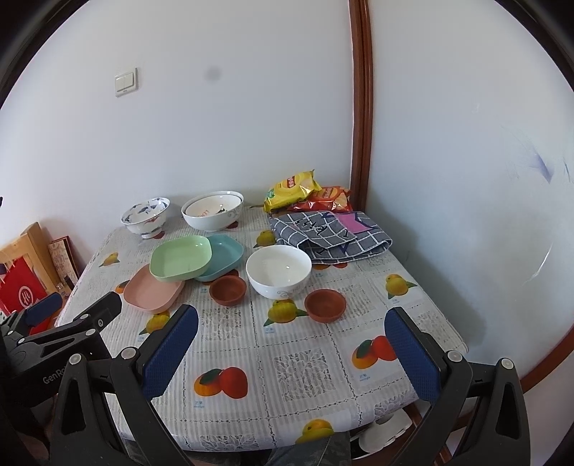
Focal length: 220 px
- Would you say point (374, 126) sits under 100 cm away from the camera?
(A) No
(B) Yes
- B
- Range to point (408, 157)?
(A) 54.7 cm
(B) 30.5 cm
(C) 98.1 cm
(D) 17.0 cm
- A
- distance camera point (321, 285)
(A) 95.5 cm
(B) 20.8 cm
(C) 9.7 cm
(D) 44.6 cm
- D
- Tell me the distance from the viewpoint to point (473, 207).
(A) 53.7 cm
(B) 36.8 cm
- B
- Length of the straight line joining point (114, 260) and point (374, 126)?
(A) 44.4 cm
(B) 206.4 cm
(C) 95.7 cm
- C
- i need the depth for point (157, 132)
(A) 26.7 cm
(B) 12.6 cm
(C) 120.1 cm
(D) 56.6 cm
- D
